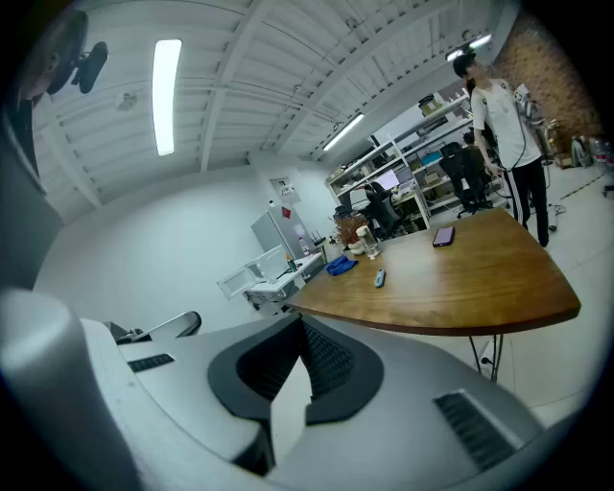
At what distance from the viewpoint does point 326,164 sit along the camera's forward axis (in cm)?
422.0

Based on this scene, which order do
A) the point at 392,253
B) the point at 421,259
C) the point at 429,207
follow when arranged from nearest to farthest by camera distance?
1. the point at 421,259
2. the point at 392,253
3. the point at 429,207

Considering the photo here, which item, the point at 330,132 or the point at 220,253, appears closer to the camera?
the point at 220,253

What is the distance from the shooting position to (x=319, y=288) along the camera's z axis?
0.728m

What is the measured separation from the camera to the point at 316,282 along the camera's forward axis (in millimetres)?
830

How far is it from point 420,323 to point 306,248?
3.857ft

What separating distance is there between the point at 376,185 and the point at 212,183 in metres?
2.711

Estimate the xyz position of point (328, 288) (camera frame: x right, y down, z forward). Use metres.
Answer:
(0.114, 0.213, 0.675)

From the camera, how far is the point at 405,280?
0.412 m

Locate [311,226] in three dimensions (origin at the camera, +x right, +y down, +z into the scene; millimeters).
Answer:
(128, -344, 2894)

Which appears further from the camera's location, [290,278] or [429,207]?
[429,207]

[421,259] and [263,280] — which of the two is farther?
[263,280]

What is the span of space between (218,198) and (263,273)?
166.0 centimetres

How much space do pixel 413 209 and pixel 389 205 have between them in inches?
39.83

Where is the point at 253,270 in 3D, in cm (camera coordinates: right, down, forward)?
(-57.7, 30.5, 157.2)

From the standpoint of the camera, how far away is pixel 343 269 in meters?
0.748

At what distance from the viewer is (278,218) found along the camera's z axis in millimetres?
1922

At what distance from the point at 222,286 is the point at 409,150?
4.082 m

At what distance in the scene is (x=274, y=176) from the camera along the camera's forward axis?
2703 mm

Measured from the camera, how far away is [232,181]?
7.554ft

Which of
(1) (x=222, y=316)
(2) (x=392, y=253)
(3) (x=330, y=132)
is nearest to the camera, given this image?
(2) (x=392, y=253)

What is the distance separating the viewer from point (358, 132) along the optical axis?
319.5 centimetres

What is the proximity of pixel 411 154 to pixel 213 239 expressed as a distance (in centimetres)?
415.2
